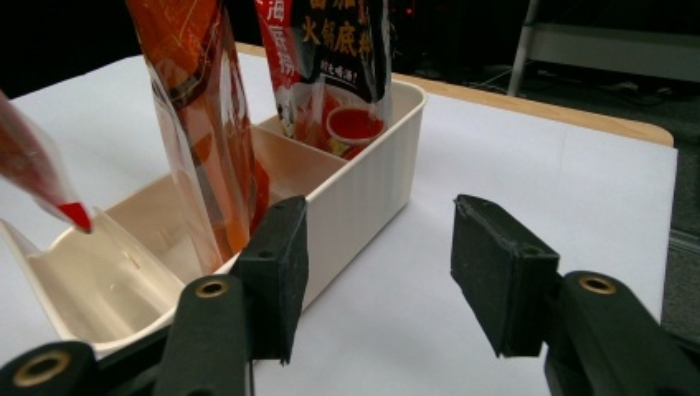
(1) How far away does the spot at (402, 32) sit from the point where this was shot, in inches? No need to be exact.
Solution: 77 in
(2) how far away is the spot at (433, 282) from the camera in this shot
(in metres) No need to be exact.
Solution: 0.24 m
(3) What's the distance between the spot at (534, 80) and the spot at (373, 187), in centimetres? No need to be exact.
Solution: 204 cm
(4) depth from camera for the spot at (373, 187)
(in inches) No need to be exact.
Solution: 9 in
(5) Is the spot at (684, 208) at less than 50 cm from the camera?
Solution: No
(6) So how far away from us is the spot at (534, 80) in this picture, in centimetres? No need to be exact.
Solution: 191 cm
